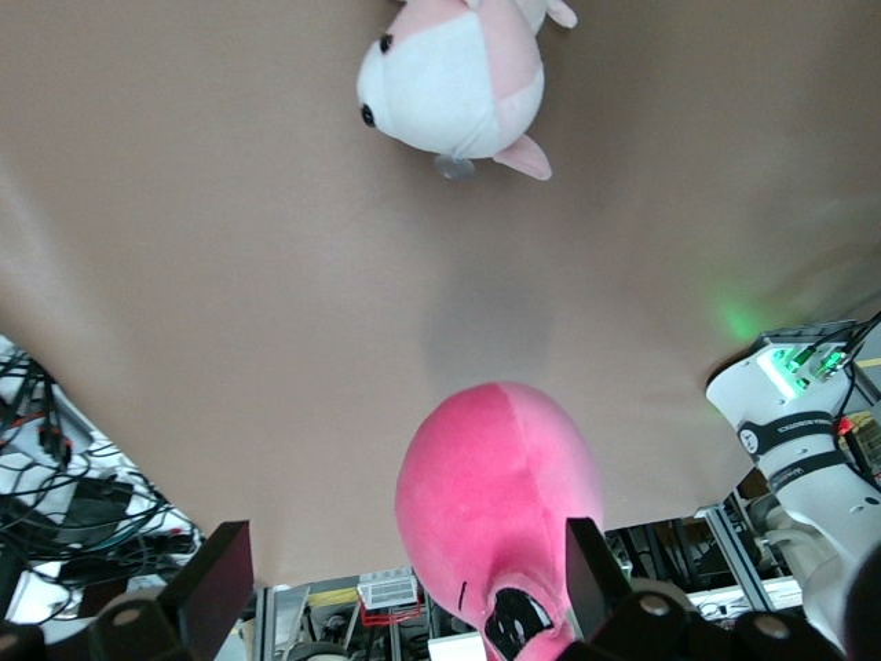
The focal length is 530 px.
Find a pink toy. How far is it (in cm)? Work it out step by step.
Position in the image: (450, 83)
Edges: (358, 84), (542, 89)
Apparent size = √((542 − 358)² + (89 − 84)²) = 184 px
Real size ≈ 11.2 cm
Distance from the camera = focal length × real size / apparent size = 530 × 11.2 / 184 = 32.3 cm
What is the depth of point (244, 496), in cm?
93.6
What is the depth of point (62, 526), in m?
0.91
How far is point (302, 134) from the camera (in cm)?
47.2
